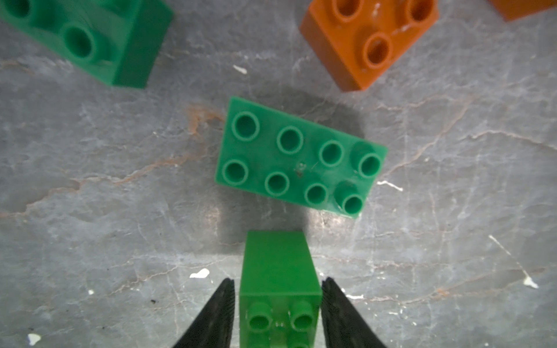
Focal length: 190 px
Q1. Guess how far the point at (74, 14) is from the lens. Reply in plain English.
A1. I'd say 5.7 centimetres.

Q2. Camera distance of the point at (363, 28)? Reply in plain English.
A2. The depth is 6.3 centimetres.

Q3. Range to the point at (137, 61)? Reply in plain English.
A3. The depth is 6.9 centimetres.

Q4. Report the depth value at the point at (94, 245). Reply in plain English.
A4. Approximately 10.4 centimetres.

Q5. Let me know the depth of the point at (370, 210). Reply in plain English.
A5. About 10.8 centimetres from the camera.

